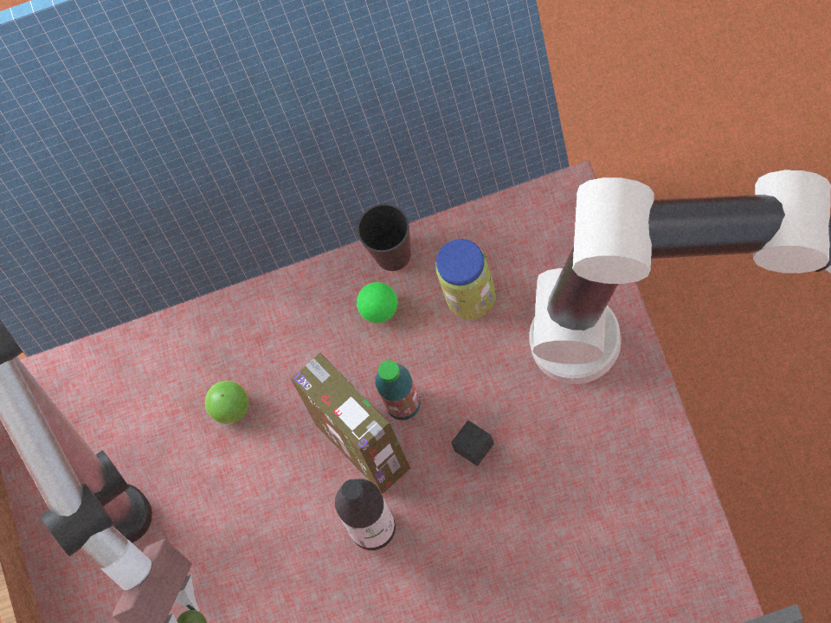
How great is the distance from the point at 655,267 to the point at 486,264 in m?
0.95

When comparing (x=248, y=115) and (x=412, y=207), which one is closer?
(x=248, y=115)

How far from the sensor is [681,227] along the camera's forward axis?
11.572 ft

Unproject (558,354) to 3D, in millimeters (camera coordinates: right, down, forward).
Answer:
(210, 63, 3842)

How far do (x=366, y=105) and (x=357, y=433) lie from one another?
2.471 ft

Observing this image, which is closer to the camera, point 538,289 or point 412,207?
point 538,289

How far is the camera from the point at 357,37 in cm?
405.9

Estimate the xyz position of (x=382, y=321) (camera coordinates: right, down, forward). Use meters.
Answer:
(-0.051, 0.015, 3.978)

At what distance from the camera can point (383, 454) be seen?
379.3cm

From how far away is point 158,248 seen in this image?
4.51 m

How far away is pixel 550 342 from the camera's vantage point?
379.5 cm

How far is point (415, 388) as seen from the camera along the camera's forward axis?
3.90 m

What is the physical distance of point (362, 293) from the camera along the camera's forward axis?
13.025ft

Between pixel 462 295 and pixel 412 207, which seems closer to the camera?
pixel 462 295

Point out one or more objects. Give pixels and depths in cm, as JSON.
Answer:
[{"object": "ball", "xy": [376, 302], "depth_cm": 395.6}, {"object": "cup", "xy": [386, 235], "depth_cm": 404.0}]

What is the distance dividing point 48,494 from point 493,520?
0.74 m

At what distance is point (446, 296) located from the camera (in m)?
3.94

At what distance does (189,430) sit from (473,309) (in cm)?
47.0
